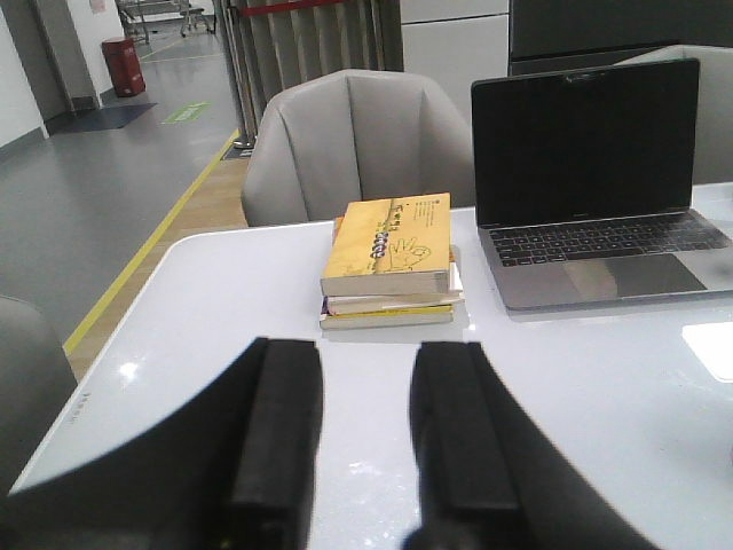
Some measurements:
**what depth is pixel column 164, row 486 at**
7 cm from the camera.

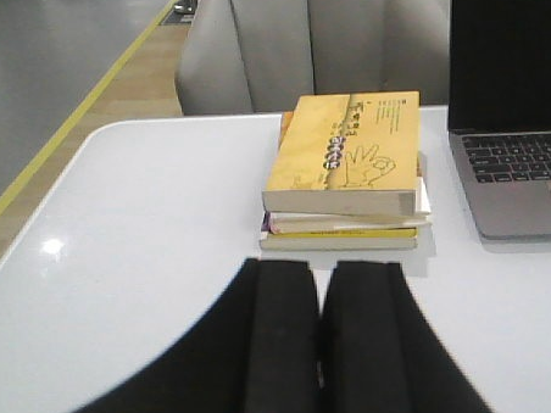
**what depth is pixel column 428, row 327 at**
9 cm from the camera.

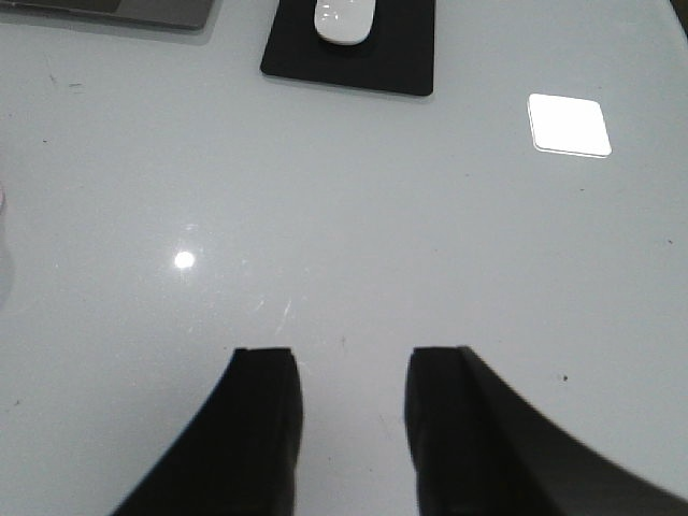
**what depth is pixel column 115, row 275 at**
37 cm from the camera.

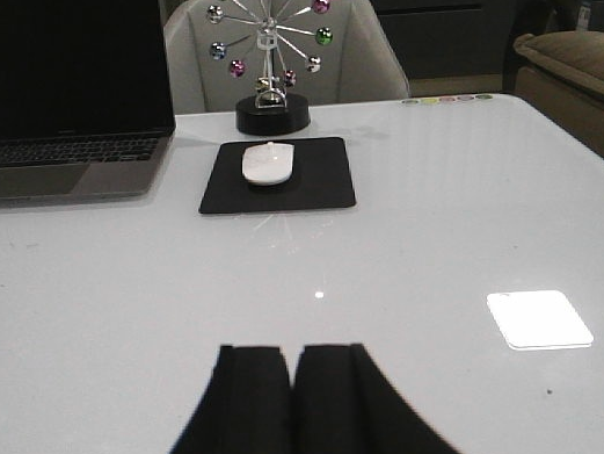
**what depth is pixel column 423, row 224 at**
55 cm from the camera.

